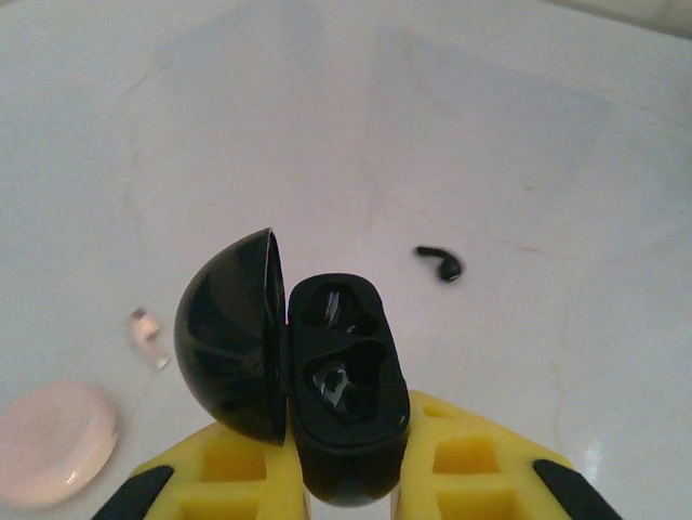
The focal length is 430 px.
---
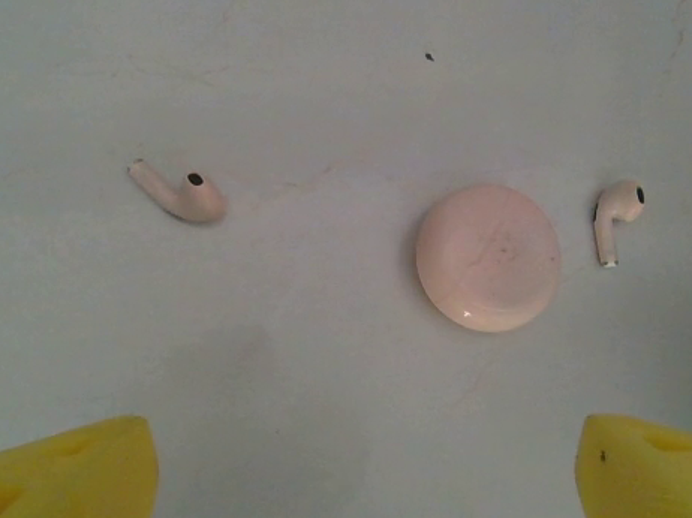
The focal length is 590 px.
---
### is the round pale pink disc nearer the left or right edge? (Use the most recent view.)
Right

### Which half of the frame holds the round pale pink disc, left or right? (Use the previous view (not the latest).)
Left

